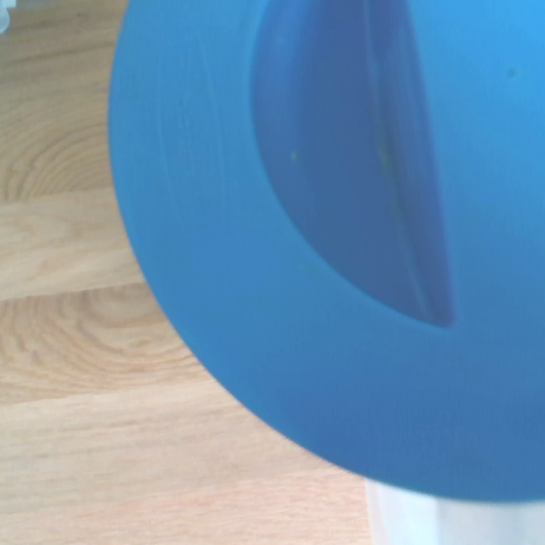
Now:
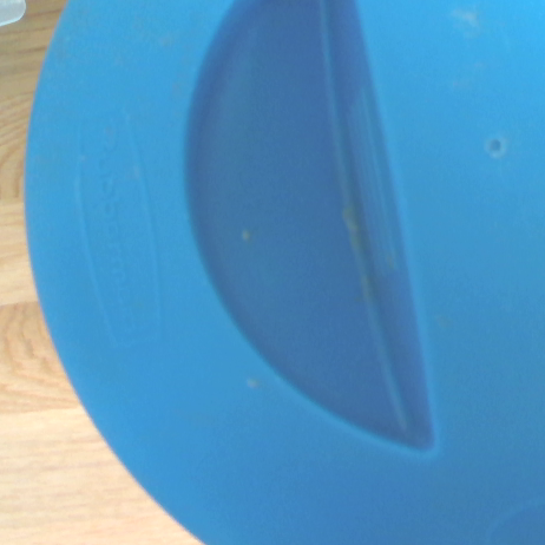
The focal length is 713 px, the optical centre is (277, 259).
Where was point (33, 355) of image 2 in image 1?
[24, 348]
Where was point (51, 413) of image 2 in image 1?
[42, 403]
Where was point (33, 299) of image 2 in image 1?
[24, 294]
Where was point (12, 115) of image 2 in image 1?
[0, 122]
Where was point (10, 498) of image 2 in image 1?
[4, 485]
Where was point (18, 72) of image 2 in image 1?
[5, 82]
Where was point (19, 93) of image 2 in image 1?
[6, 102]
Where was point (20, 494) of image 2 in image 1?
[14, 481]
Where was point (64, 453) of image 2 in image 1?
[55, 441]
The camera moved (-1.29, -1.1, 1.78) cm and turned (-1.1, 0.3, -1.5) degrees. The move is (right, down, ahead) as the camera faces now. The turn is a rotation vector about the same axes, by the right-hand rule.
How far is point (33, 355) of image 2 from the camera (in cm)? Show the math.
In image 1: (24, 348)
Lens distortion: small
With the camera's turn undone = (24, 348) rotated by (1.1, -0.3, 1.5) degrees = (18, 328)
Disparity in y = 328 − 355 = -27 px
Pixels from centre = 328 − 259 = 69 px
Depth = (focal length × move down − pixels from centre × move ahead) ÷ disparity = (713 × (-1.1) − 69 × 1.78) ÷ (-27) = (-784.3 − 122.82) ÷ (-27) = -907.12 ÷ (-27) = 33.6 cm
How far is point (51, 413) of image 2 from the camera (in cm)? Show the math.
In image 1: (42, 403)
Lens distortion: small
With the camera's turn undone = (42, 403) rotated by (1.1, -0.3, 1.5) degrees = (35, 383)
Disparity in y = 383 − 413 = -30 px
Pixels from centre = 383 − 259 = 124 px
Depth = (focal length × move down − pixels from centre × move ahead) ÷ disparity = (713 × (-1.1) − 124 × 1.78) ÷ (-30) = (-784.3 − 220.72) ÷ (-30) = -1005.02 ÷ (-30) = 33.5 cm
